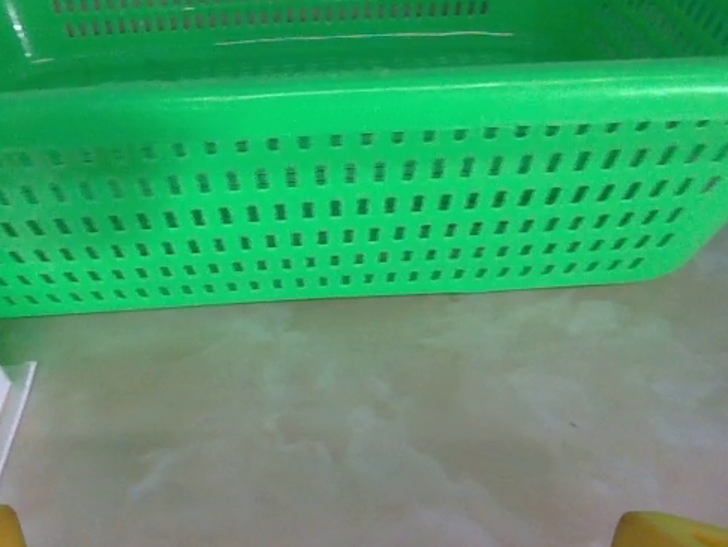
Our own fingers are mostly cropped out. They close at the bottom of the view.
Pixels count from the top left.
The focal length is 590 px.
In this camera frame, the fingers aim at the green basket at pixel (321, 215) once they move up.
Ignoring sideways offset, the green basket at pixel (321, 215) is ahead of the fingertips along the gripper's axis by 0.09 m.
